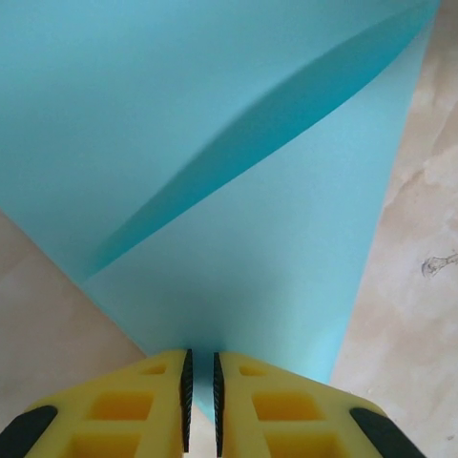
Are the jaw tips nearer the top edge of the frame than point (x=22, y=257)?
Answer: no
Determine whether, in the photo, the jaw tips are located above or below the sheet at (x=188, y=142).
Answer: below
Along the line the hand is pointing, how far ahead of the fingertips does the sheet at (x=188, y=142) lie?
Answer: around 1.8 centimetres
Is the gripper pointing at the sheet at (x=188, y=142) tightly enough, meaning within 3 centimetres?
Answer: no
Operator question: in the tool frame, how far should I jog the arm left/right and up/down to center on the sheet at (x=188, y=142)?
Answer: 0.4 centimetres left, 5.2 centimetres up
